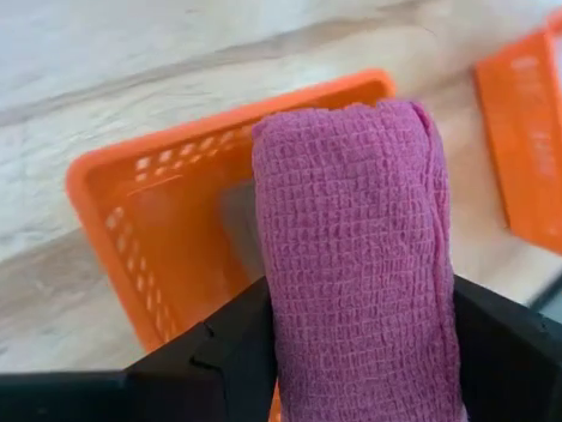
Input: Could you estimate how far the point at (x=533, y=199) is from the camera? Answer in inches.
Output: Relative to the camera, the point at (x=533, y=199) sits at a depth of 9.0 inches.
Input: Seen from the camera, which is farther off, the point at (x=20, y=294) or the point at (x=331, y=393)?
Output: Between the point at (x=20, y=294) and the point at (x=331, y=393), the one lying at greater depth is the point at (x=20, y=294).
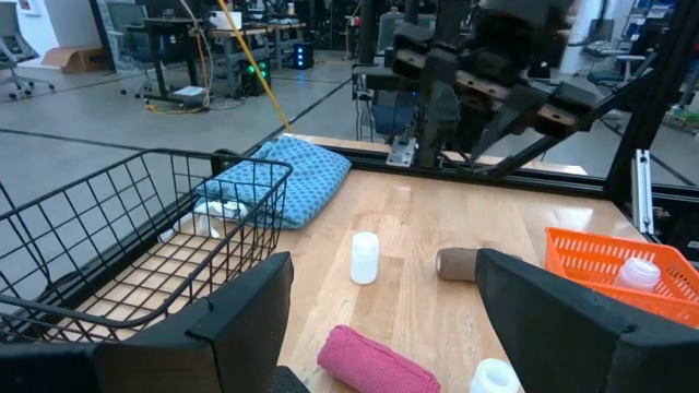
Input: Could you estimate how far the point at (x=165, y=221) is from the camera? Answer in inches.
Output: Relative to the camera, the point at (x=165, y=221) sits at a depth of 20.7 inches.
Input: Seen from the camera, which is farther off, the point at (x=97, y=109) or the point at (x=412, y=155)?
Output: Between the point at (x=97, y=109) and the point at (x=412, y=155), the one lying at greater depth is the point at (x=97, y=109).
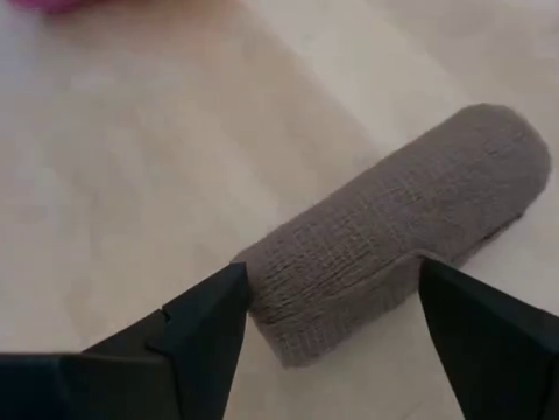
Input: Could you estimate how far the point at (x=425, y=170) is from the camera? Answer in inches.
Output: Relative to the camera, the point at (x=425, y=170) sits at a depth of 4.3 inches.
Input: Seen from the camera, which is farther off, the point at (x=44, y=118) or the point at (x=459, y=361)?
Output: Between the point at (x=44, y=118) and the point at (x=459, y=361), the one lying at greater depth is the point at (x=44, y=118).
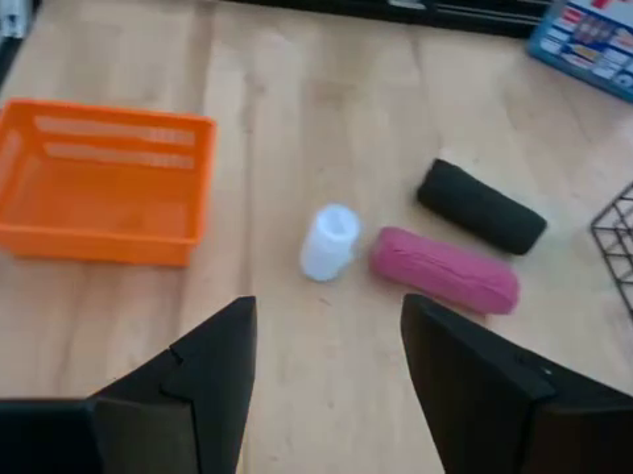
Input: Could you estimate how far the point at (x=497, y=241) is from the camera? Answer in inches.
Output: Relative to the camera, the point at (x=497, y=241) sits at a depth of 14.5 inches.
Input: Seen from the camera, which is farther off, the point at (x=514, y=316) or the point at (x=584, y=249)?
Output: Between the point at (x=514, y=316) and the point at (x=584, y=249), the one lying at greater depth is the point at (x=584, y=249).
